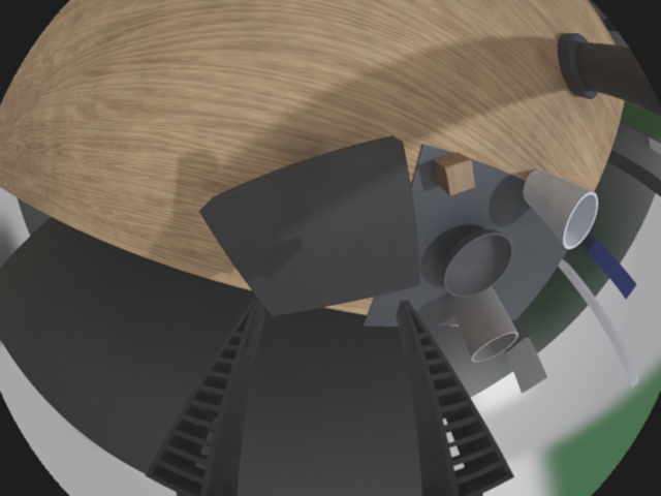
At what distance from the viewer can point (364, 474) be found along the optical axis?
0.346m

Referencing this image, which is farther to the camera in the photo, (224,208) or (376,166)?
(224,208)

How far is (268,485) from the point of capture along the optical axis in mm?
280

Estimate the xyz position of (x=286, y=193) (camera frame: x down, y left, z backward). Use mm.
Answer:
(-44, 36, -177)

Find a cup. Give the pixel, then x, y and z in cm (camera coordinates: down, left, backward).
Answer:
(561,205), at (-4.3, -22.9, -13.4)

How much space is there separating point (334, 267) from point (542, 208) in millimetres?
246

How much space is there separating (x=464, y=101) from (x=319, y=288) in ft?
0.807

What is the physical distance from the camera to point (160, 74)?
0.424ft

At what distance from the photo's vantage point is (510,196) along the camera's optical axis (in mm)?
205

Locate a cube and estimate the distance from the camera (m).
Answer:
(454, 173), 0.168 m

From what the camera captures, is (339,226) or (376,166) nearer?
(376,166)

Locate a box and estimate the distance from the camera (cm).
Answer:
(322, 228), 19.7 cm

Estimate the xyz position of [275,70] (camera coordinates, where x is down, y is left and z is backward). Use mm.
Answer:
(-151, 47, -145)

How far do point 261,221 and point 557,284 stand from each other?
270.5cm

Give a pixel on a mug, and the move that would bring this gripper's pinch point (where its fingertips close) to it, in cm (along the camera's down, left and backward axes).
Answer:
[483, 324], offset (7.0, -19.6, -12.6)

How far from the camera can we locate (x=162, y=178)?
19.8cm

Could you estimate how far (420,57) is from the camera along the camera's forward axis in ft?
0.438

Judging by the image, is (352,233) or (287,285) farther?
(287,285)

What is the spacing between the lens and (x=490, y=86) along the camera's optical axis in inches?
5.44

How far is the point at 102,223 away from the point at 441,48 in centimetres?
50.4

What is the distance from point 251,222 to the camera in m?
0.193
